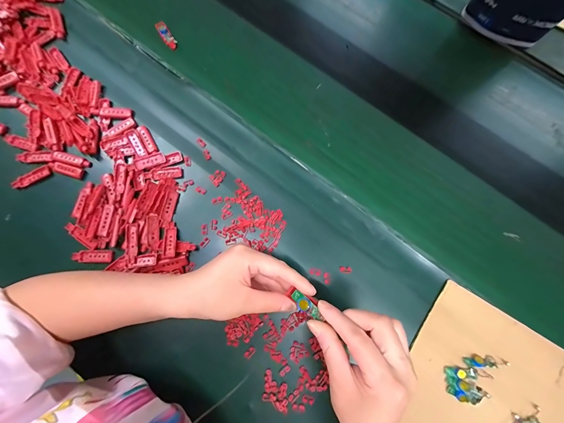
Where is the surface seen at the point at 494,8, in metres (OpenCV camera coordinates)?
(0.341, -0.326, 0.408)

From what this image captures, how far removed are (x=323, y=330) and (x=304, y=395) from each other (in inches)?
5.93

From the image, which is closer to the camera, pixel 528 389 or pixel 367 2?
pixel 528 389

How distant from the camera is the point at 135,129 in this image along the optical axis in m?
0.382

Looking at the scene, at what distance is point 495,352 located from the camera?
1.065 feet

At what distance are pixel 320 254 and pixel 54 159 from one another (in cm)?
42.0

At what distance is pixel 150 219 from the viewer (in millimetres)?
359

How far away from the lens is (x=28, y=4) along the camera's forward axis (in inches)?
16.86

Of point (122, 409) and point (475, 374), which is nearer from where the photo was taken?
point (122, 409)

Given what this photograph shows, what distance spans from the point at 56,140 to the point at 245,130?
0.282 meters

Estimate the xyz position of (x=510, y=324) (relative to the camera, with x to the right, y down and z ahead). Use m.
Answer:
(0.296, 0.147, 0.328)

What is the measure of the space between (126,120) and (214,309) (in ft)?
1.047

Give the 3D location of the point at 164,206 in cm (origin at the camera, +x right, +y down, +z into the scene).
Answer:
(-16.7, -0.7, 36.3)

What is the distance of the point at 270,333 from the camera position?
33.4 cm

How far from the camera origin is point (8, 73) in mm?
399

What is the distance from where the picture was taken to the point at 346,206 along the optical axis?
0.372 metres

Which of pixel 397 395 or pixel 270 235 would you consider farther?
pixel 270 235

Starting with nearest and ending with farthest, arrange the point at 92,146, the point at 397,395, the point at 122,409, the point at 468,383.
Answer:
the point at 397,395 < the point at 122,409 < the point at 468,383 < the point at 92,146

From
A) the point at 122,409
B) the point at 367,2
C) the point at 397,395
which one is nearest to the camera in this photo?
the point at 397,395

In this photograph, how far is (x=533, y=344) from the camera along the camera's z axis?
0.325 meters

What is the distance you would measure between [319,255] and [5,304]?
14.00 inches

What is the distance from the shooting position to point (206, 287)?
241 mm

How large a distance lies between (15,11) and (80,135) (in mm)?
274
